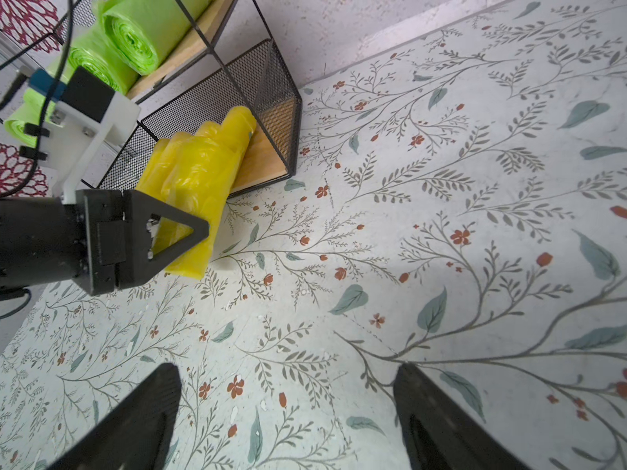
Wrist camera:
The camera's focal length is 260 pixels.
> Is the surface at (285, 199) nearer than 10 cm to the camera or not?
no
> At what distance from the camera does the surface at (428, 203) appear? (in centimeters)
24.4 cm
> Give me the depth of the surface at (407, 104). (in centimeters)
31.9 cm
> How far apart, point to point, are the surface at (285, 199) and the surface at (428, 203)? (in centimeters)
15.8 cm
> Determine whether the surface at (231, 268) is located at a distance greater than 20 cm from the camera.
yes
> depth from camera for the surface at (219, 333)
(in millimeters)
263 mm
